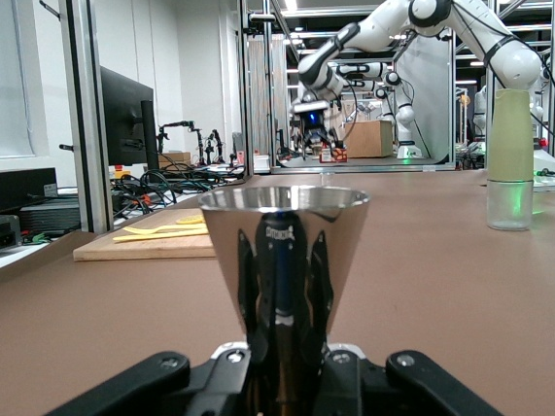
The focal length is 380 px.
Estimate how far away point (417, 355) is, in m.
0.119
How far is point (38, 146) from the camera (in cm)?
291.0
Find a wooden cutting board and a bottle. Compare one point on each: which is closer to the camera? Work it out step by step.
Wooden cutting board: at (187, 246), depth ~ 53.7 cm
Bottle: at (510, 141), depth ~ 60.7 cm
Depths: 53.7 < 60.7
Closer: wooden cutting board
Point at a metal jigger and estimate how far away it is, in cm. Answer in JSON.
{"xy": [284, 240], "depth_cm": 8.5}
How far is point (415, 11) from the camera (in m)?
1.089
